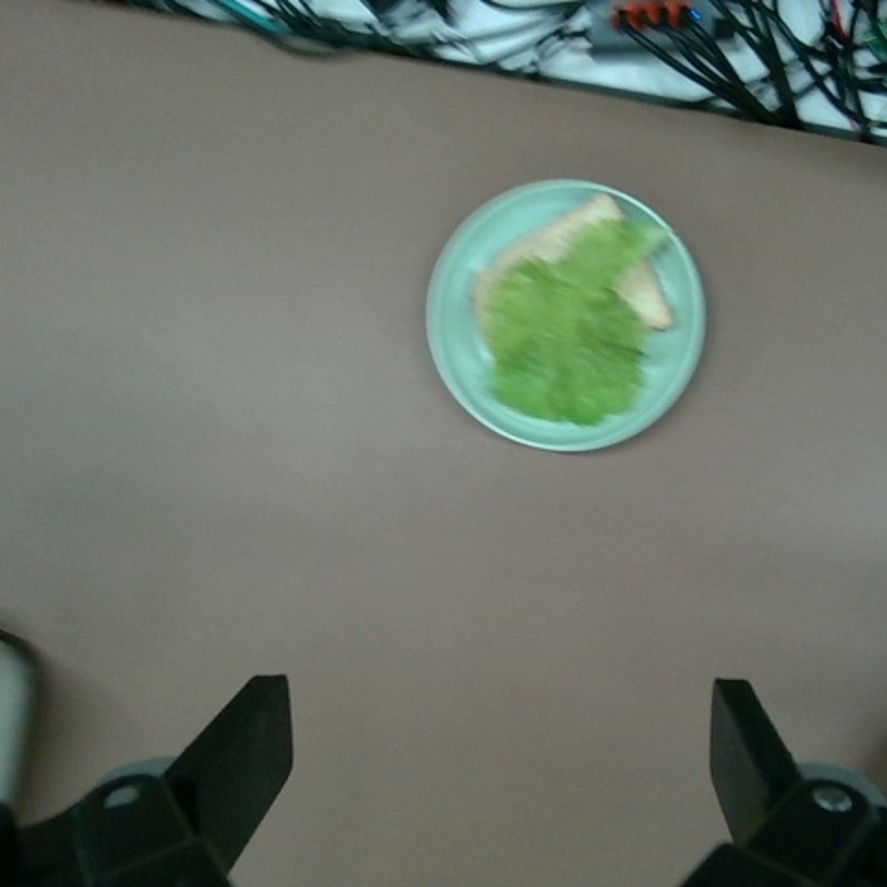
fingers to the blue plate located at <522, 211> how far 16.7 in from the fingertips.
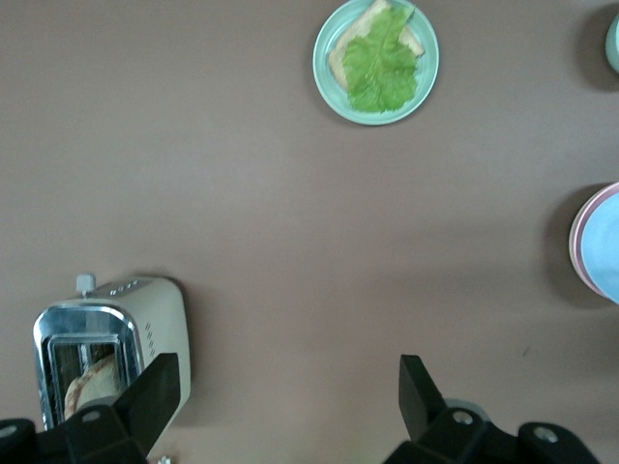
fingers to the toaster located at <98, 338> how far 17.7 in from the fingertips.
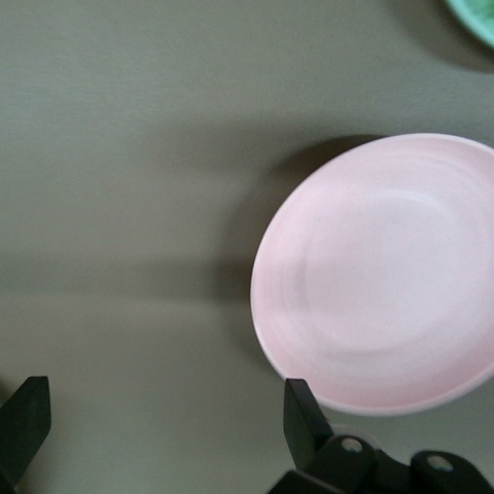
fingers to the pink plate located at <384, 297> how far 7.4 in from the fingertips.
